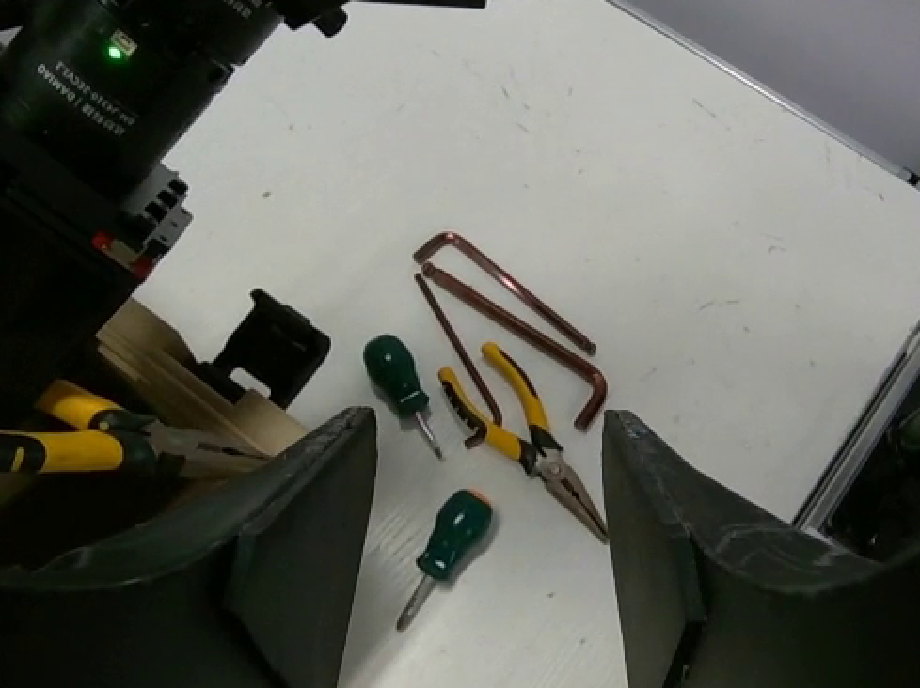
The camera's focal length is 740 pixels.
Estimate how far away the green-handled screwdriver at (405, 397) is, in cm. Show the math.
Real size ≈ 9.0 cm
Edges: (376, 337), (432, 450)
Size in the image = √((432 − 376)² + (450 − 337)²) = 126 px
Depth = focal length × real size / size in the image = 740 × 9.0 / 126 = 52.9 cm
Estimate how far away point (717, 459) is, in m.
0.54
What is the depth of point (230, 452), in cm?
33.7
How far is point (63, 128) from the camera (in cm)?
23.4
